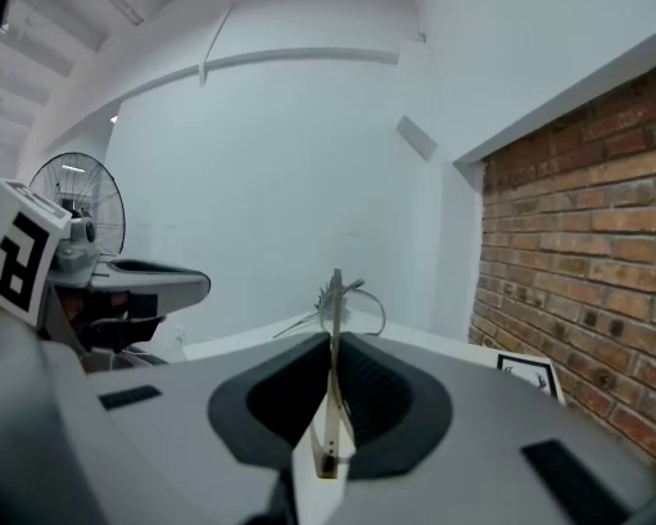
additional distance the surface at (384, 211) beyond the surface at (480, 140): 40.4cm
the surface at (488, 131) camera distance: 43.7cm
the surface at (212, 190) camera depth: 92.5cm
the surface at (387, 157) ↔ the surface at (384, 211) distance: 28.0cm
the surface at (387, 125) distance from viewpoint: 82.7cm
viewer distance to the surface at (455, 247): 74.7cm
